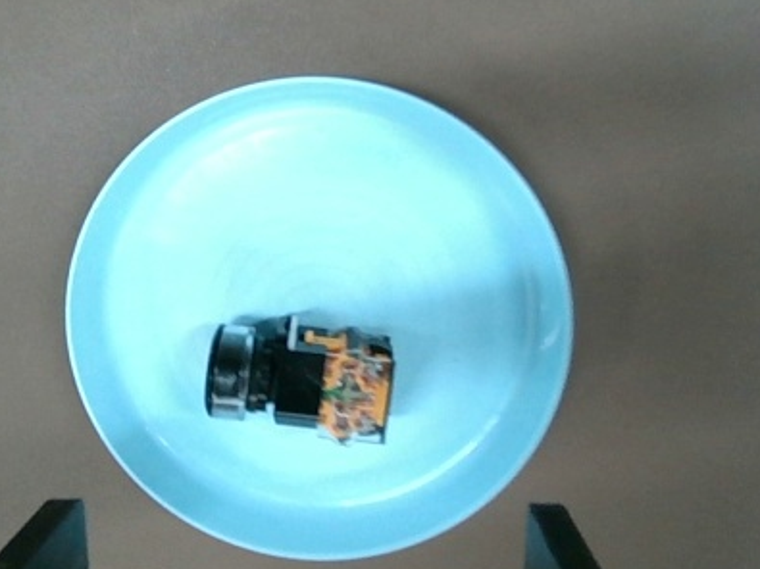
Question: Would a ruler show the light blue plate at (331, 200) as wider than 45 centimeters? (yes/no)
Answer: no

